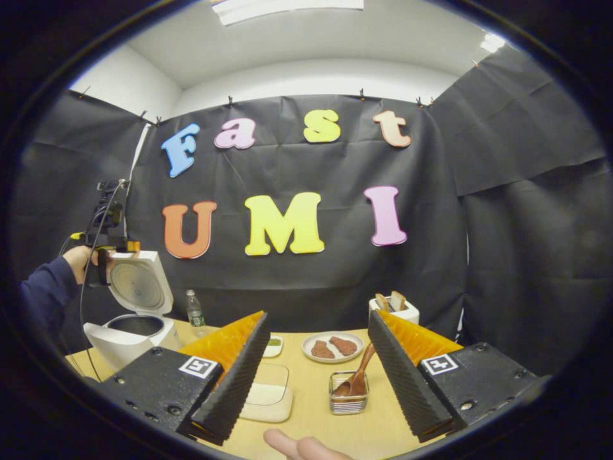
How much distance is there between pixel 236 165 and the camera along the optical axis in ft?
3.12

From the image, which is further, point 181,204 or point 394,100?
point 394,100

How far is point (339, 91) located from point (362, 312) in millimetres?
1484

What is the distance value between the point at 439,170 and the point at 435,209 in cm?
26.7

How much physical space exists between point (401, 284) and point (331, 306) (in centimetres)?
34.0

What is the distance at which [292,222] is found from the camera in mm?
918

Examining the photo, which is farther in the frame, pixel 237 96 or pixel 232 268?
pixel 237 96

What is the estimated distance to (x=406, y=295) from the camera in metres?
0.84

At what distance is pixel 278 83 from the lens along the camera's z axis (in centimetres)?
107.8

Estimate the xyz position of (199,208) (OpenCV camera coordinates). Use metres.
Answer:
(-0.527, -0.121, 0.907)

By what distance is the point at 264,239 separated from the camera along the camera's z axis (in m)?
0.91

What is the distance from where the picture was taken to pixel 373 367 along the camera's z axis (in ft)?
1.45

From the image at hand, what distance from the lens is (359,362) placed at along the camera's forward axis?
481 millimetres

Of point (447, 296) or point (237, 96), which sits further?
point (237, 96)

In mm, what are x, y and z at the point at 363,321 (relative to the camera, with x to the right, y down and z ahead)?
(256, 473, 829)

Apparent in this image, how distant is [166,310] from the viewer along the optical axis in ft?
1.58

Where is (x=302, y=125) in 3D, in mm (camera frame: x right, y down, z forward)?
(-25, -649, 991)

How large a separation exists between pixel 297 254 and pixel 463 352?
844 millimetres

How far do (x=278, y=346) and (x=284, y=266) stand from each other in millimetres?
396

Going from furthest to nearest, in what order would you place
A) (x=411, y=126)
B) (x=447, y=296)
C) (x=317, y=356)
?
(x=411, y=126) > (x=447, y=296) > (x=317, y=356)

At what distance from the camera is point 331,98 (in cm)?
101.4

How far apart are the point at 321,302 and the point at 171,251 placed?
2.550 feet

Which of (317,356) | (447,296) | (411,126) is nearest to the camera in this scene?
(317,356)
